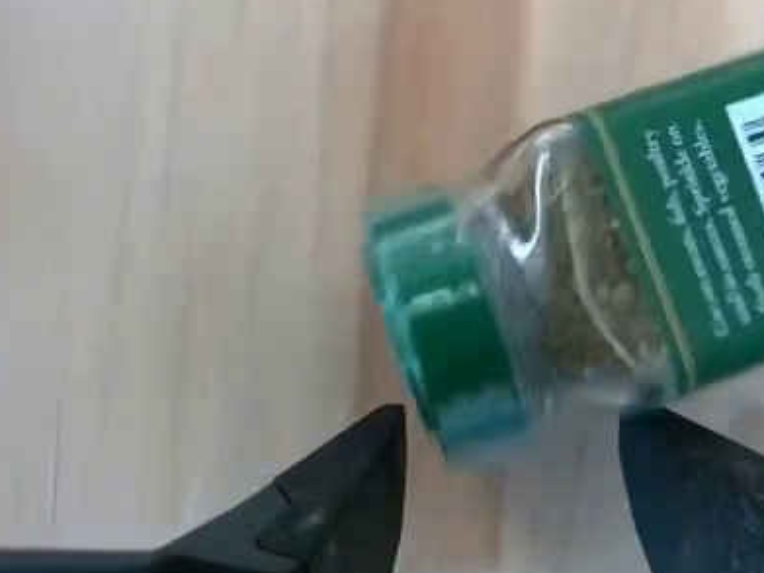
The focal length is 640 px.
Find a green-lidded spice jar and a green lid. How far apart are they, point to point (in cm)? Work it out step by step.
Green-lidded spice jar: at (763, 202), depth ≈ 8.1 cm
Green lid: at (423, 261), depth ≈ 8.2 cm
Difference across the image ≈ 4.4 cm
Depth difference = 8.2 - 8.1 = 0.1 cm
Straight-line distance = √(difference across the image² + depth difference²) = √(4.4² + 0.1²) = 4.4 cm
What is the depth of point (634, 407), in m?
0.089
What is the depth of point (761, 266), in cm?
8.0
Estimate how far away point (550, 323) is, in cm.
8.1
